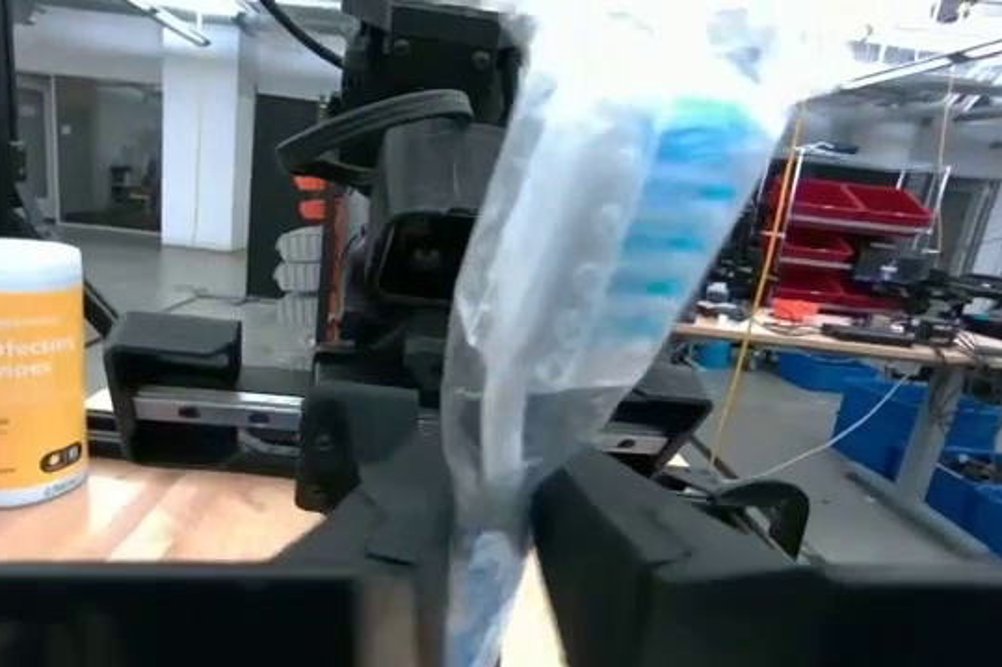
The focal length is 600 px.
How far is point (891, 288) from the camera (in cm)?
312.8
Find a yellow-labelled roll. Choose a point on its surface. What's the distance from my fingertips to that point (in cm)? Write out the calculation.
Where the fingertips would meet: pixel (487, 441), depth ~ 10.9 cm
Yellow-labelled roll: pixel (4, 281), depth ~ 45.8 cm
Forward = object depth - fingertip depth = 45.8 - 10.9 = 34.9 cm
Right of the fingertips ~ -33.7 cm
Down from the fingertips ~ -6.2 cm
Distance = sqrt(forward**2 + right**2 + down**2) = sqrt(34.9**2 + (-33.7)**2 + (-6.2)**2) = 48.9 cm
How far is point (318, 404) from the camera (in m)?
0.159
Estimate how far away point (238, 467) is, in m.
0.605
